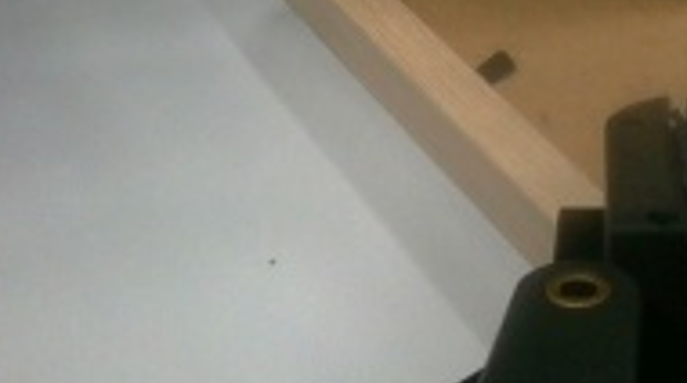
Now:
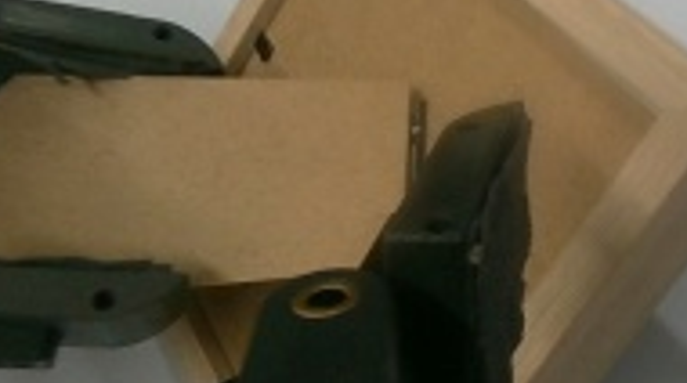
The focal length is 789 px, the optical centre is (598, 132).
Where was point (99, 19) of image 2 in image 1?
moved
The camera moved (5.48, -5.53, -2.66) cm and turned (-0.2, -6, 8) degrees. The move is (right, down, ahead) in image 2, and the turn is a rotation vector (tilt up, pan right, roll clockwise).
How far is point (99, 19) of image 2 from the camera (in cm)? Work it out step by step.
Match in image 1: it moved, so can't triangulate
Estimated depth ~ 14.5 cm
